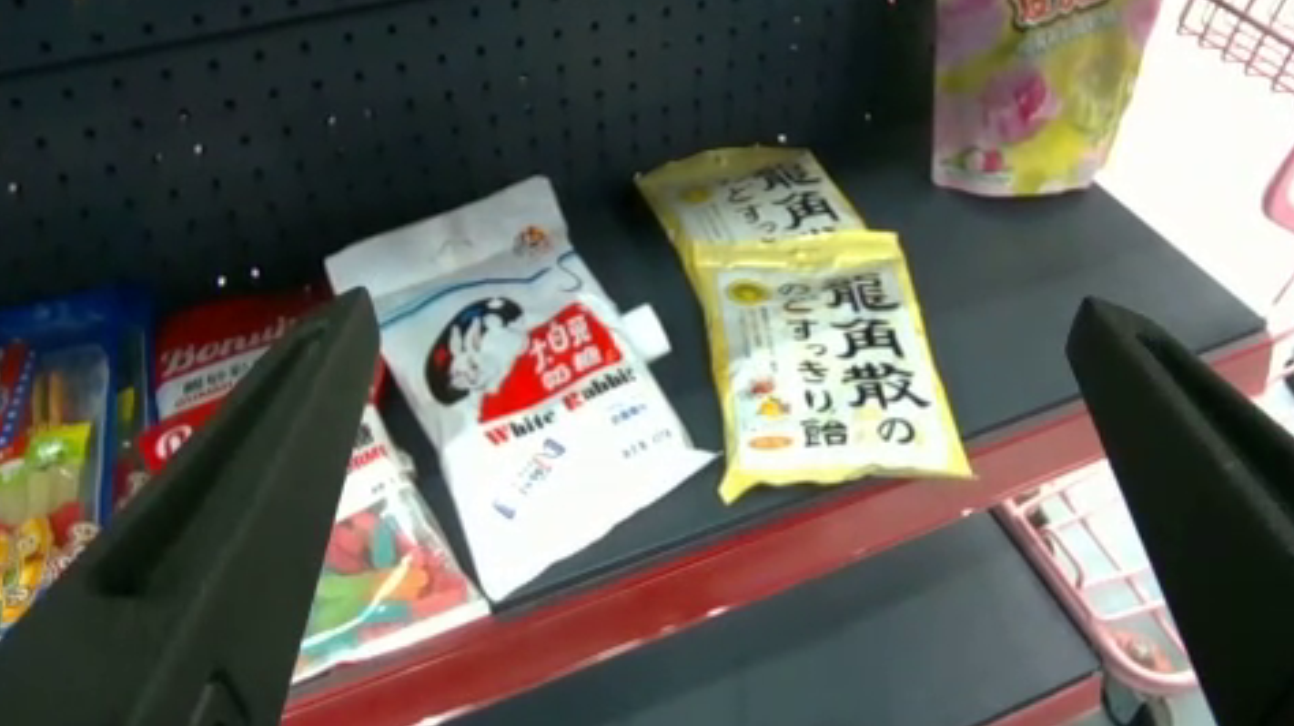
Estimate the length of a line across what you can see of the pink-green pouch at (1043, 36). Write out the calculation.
Physical span ≈ 15.0 cm
Edge pixels: (934, 35), (1147, 38)
Span in pixels = sqrt((1147 - 934)^2 + (38 - 35)^2) = 213 px
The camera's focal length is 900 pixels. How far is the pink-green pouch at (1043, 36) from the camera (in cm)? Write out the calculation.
Depth = focal length * physical span / span in pixels = 900 * 15.0 / 213 = 63.4 cm
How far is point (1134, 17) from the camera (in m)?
0.601
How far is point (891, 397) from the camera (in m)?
0.490
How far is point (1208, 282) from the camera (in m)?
0.590
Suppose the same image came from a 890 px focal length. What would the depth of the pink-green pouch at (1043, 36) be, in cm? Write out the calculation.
Depth = focal length * physical span / span in pixels = 890 * 15.0 / 213 = 62.7 cm
